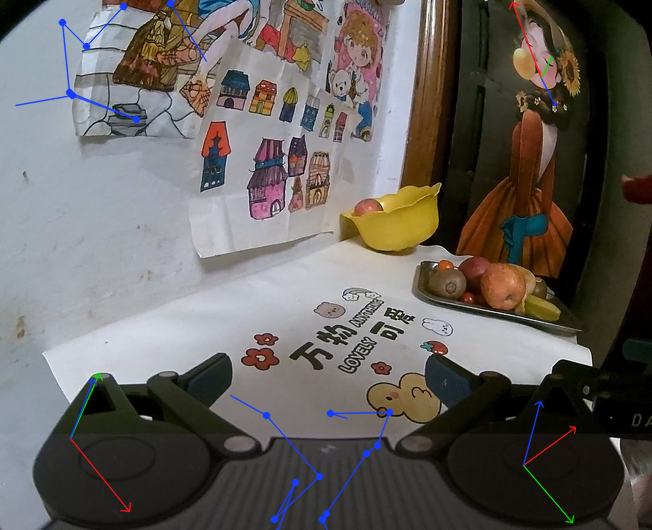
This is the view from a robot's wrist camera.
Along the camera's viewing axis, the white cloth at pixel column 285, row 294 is 37.8 cm out.
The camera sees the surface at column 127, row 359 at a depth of 20.5 cm.
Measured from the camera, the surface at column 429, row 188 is 63.6 cm away.
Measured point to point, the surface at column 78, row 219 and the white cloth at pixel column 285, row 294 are 25.7 cm apart.
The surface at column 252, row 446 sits 5.8 cm from the camera.
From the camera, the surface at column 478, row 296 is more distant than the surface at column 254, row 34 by 14.1 cm.
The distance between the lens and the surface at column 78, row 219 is 18.6 cm.
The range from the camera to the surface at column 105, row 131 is 18.0 cm.
